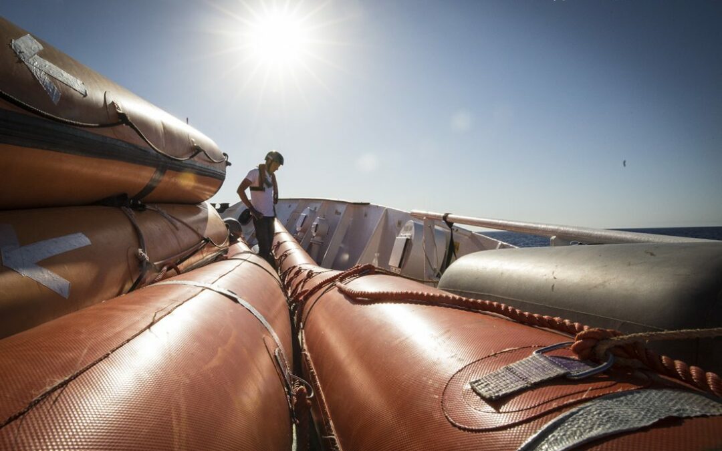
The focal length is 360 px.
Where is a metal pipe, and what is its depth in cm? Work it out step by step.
Pixel: (558, 229)
Edge pixels: (411, 214), (716, 240)
Apparent size = √((716 − 411)² + (240 − 214)²) = 306 px
True size ≈ 181.0 cm
Depth = focal length × true size ÷ apparent size = 360 × 181.0 ÷ 306 = 212.9 cm
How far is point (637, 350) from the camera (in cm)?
103.7
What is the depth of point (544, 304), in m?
1.608
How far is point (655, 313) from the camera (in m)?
1.271
